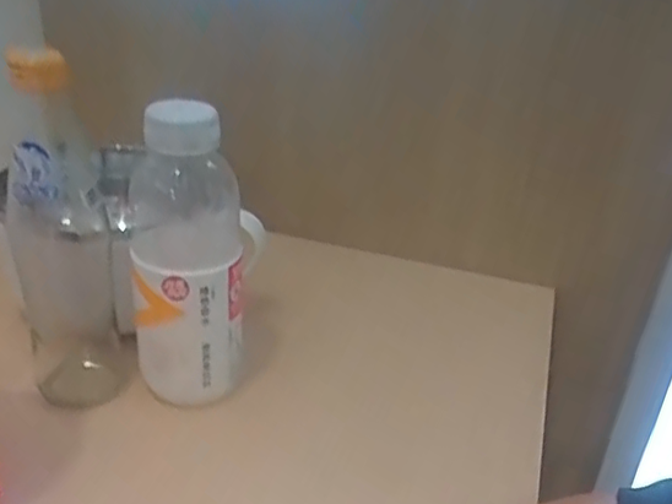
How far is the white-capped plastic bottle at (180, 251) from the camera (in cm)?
43.8
